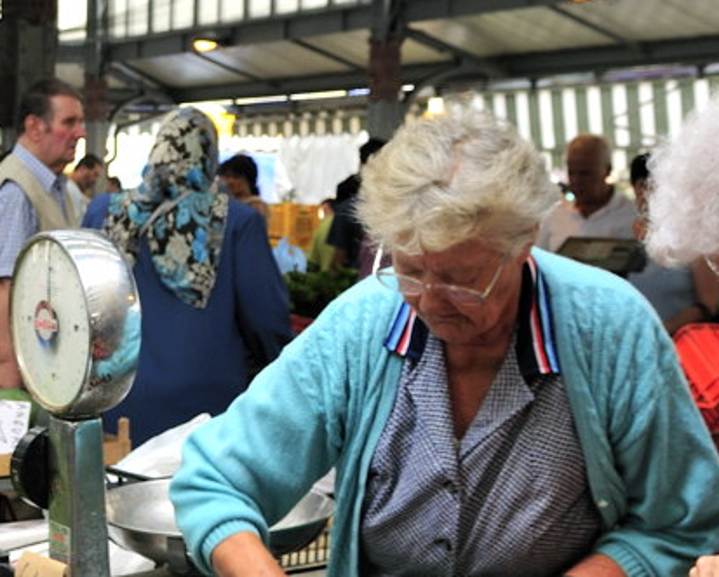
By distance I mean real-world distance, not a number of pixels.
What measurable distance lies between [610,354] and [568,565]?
34 cm

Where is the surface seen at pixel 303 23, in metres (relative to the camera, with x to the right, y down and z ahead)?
(-0.74, -3.47, 22.65)

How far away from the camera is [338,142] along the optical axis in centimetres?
2334

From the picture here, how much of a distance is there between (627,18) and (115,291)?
17413 mm

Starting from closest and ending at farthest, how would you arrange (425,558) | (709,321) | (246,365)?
(425,558), (246,365), (709,321)

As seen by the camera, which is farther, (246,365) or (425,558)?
(246,365)

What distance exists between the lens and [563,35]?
67.5ft

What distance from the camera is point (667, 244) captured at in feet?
6.89

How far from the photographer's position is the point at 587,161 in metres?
8.96

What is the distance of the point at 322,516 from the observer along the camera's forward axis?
123 inches

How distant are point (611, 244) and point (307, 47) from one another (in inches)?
652

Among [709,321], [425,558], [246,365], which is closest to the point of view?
[425,558]

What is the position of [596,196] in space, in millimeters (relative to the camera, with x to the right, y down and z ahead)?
(1231, -474, 8909)

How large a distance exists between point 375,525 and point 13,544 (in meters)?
1.20

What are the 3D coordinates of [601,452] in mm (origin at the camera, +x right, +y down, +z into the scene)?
(370, 251, 2580)

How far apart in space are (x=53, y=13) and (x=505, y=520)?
7.48 metres

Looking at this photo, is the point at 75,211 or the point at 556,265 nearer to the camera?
the point at 556,265

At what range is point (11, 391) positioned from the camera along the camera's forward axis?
5.08 metres

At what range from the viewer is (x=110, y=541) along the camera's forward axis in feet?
10.5

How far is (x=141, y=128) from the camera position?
99.9ft

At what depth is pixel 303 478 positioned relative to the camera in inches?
108

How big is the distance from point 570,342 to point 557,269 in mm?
130
